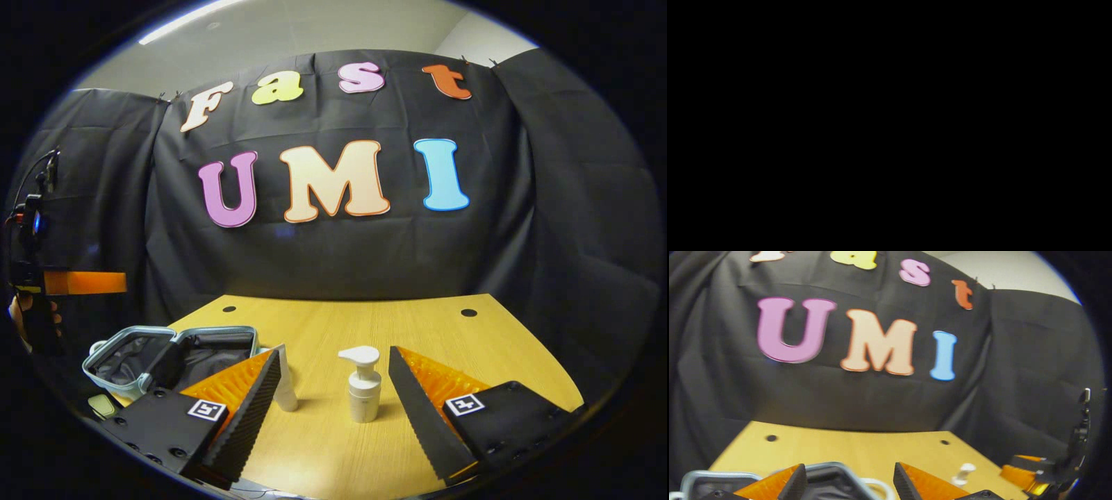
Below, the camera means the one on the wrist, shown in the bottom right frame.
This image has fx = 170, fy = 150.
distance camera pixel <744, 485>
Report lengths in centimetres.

19.4

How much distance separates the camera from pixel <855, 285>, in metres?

0.639

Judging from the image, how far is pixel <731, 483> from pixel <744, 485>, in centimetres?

3.8

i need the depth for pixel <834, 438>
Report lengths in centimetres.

64.5

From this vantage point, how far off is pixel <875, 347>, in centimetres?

71.2

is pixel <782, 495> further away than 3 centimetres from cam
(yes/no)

yes

